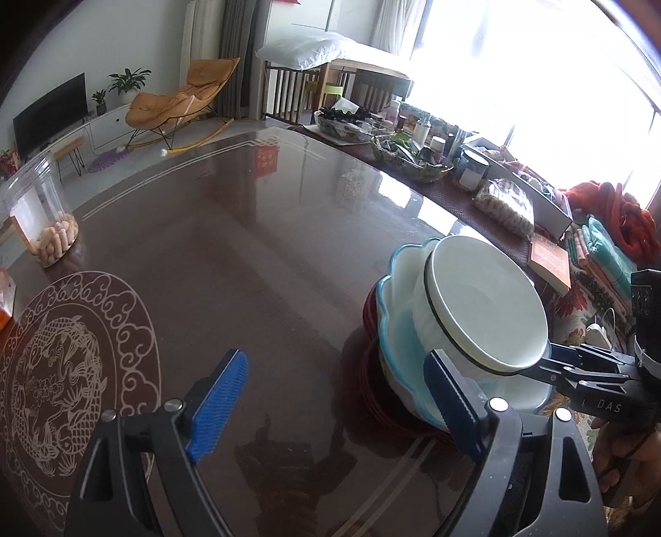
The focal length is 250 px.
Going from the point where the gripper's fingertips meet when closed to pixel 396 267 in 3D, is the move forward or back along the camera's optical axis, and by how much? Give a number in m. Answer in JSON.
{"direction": "forward", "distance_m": 0.049}

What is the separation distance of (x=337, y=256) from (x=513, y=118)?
9.630 feet

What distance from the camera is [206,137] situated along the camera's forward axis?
155.7 cm

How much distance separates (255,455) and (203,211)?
0.317m

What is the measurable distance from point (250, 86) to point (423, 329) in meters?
2.557

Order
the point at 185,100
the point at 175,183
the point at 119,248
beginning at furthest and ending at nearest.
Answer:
the point at 185,100 > the point at 175,183 > the point at 119,248

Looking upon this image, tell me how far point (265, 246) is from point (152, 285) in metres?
0.147

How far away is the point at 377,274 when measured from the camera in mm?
304

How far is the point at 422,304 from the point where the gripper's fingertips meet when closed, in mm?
61

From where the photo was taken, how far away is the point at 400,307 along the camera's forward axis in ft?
0.532

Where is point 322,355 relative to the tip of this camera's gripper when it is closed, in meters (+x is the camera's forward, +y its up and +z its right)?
(0.098, -0.030, -0.011)

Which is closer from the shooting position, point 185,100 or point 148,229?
point 148,229

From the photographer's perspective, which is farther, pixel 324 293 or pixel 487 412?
pixel 324 293

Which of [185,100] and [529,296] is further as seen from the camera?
[185,100]

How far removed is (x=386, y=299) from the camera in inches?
6.40

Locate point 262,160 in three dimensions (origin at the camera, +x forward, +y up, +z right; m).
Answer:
(0.440, 0.240, -0.139)

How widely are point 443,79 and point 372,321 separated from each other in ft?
10.388

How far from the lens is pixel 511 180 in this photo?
643 millimetres

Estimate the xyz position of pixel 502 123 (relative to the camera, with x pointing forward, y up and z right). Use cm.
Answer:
(187.2, 172.4, 180.5)

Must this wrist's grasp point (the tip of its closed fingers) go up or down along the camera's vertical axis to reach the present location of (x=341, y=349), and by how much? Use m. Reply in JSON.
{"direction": "down", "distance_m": 0.027}

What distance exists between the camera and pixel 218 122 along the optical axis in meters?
1.810

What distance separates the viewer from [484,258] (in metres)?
0.177

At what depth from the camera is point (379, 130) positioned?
0.709 m

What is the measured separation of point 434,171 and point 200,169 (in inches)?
21.62

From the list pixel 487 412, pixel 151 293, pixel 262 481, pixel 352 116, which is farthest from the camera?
pixel 352 116

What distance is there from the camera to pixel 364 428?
191 mm

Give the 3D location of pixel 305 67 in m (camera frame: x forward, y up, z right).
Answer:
(1.140, 1.340, -0.174)
